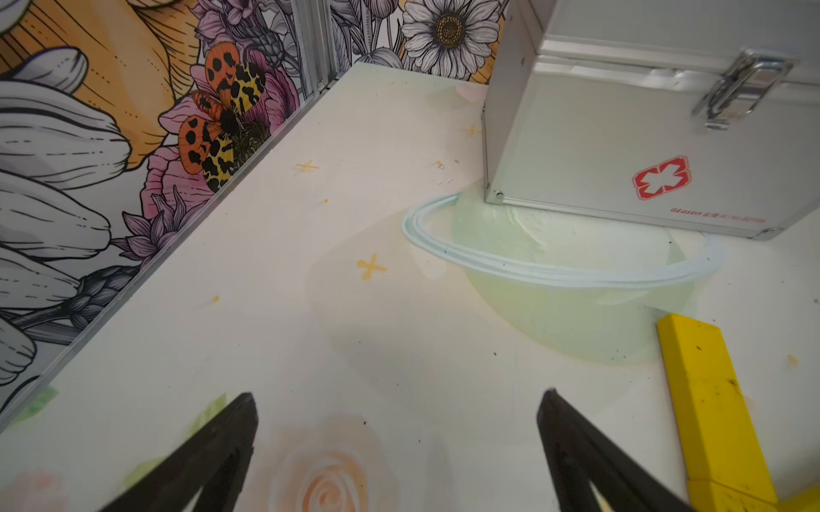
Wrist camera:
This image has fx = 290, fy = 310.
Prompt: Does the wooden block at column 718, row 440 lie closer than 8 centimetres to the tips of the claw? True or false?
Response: false

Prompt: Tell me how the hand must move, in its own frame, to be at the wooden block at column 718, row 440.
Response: right: 16.5 centimetres, down: 6.3 centimetres, forward: 2.8 centimetres

